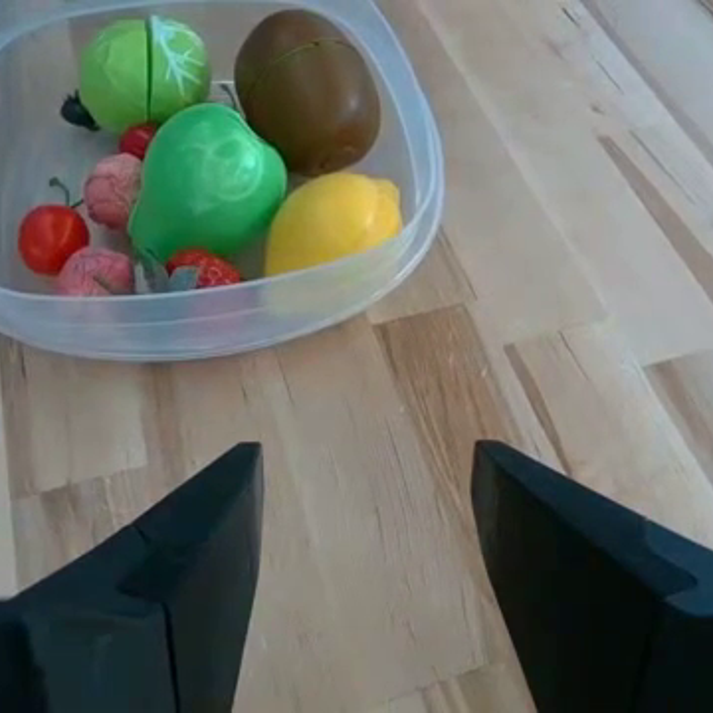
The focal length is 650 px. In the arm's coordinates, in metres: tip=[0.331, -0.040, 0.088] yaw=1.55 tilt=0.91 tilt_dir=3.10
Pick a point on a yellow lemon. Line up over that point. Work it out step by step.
Yellow lemon: at (335, 218)
Going straight down, the gripper lands at: (342, 592)
Offset right in the picture ≈ -0.003 m
Offset up in the picture ≈ 0.106 m
Picture right, in the arm's axes = (cos(yaw), sin(yaw)) = (cos(1.55), sin(1.55)) = (0.021, 1.000)
Picture up, in the arm's axes = (-sin(yaw), cos(yaw)) = (-1.000, 0.021)
Move = offset right * picture right + offset up * picture up = -0.003 * (0.021, 1.000) + 0.106 * (-1.000, 0.021) = (-0.106, -0.001) m
New position = tip + move = (0.331, -0.040) + (-0.106, -0.001) = (0.225, -0.041) m
Length of the move = sqrt((-0.106)^2 + (-0.001)^2) = 0.106 m
Lined up before moving (within 0.02 m)? 0.106 >= 0.02, so no
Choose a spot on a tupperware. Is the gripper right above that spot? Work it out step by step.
Tupperware: at (0, 145)
Going straight down, the gripper lands at: (342, 592)
Offset right in the picture ≈ -0.143 m
Offset up in the picture ≈ 0.179 m
Picture right, in the arm's axes = (cos(yaw), sin(yaw)) = (cos(1.55), sin(1.55)) = (0.021, 1.000)
Picture up, in the arm's axes = (-sin(yaw), cos(yaw)) = (-1.000, 0.021)
Move = offset right * picture right + offset up * picture up = -0.143 * (0.021, 1.000) + 0.179 * (-1.000, 0.021) = (-0.182, -0.139) m
New position = tip + move = (0.331, -0.040) + (-0.182, -0.139) = (0.149, -0.179) m
Length of the move = sqrt((-0.182)^2 + (-0.139)^2) = 0.229 m
Lined up (within 0.02 m)? 0.229 >= 0.02, so no
